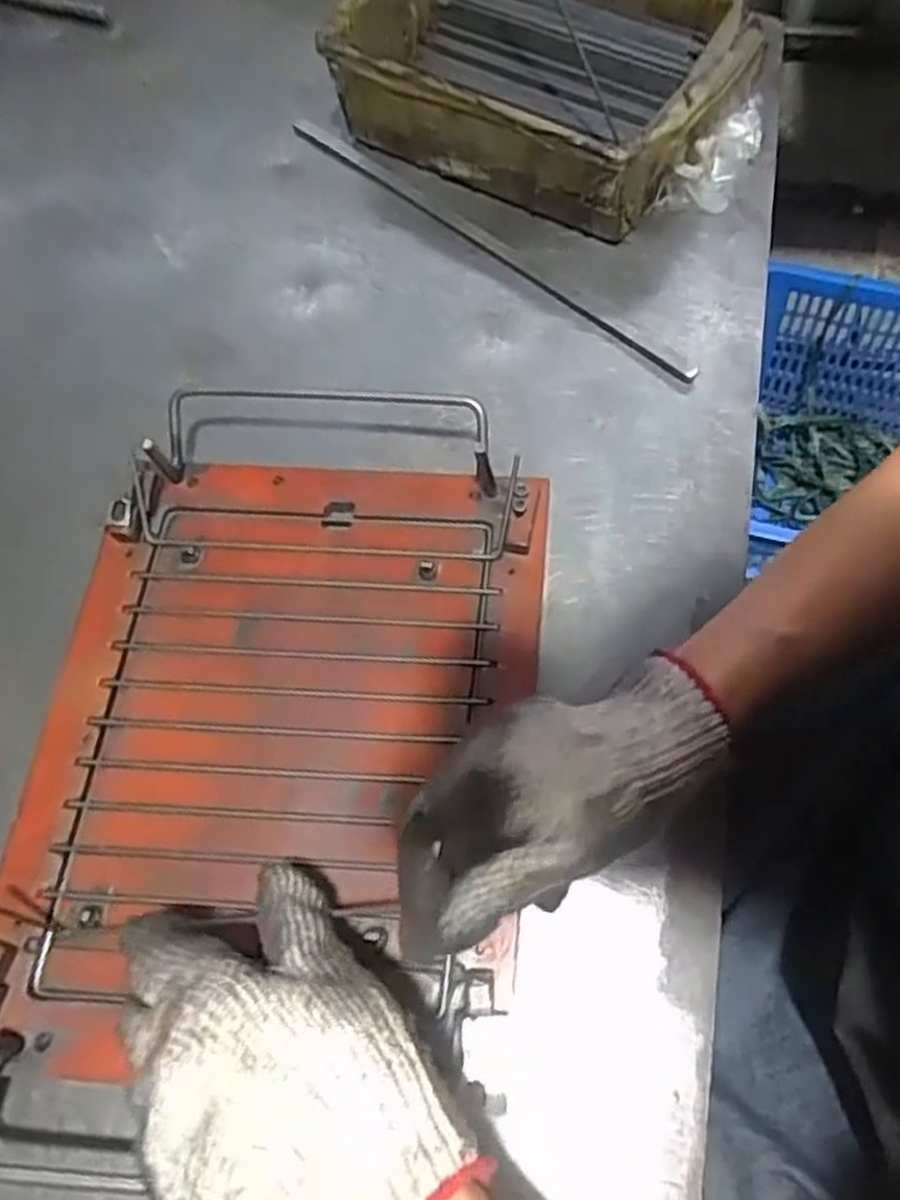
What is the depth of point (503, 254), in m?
0.571
